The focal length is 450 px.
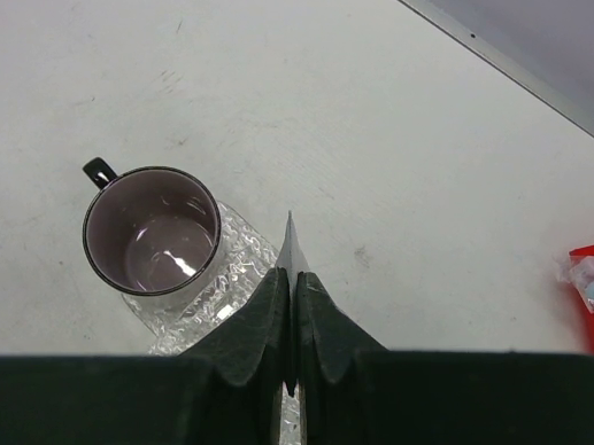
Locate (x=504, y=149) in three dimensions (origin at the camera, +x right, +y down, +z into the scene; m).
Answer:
(0.205, -0.072, 0.442)

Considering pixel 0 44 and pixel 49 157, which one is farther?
pixel 0 44

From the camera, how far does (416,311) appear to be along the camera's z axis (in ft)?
1.252

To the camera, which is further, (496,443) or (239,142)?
(239,142)

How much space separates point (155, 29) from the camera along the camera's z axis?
0.456 metres

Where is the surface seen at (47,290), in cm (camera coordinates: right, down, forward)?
(-20.1, 5.5, 36.3)

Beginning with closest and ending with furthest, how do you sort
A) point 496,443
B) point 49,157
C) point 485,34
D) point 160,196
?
point 496,443 → point 160,196 → point 49,157 → point 485,34

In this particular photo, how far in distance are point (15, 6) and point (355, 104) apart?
356mm

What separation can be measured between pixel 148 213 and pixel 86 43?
0.210 meters

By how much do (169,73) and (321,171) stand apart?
17.7 centimetres

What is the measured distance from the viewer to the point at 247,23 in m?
0.467

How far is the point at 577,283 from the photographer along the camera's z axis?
33.5 centimetres

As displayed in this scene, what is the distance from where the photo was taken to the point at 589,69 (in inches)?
17.85

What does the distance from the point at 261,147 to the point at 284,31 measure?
138 mm

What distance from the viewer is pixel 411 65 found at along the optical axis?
46.6 cm

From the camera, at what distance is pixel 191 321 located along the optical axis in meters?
0.361

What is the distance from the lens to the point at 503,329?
382 mm

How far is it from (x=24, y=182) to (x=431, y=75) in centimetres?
40.0

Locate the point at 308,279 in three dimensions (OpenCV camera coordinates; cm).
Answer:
(0.3, 1.7, 13.2)

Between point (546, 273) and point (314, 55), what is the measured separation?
304 mm

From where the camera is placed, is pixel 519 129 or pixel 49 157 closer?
pixel 49 157

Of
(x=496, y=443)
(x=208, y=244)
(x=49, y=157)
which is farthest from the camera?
(x=49, y=157)

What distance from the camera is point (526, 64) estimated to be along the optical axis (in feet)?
1.604
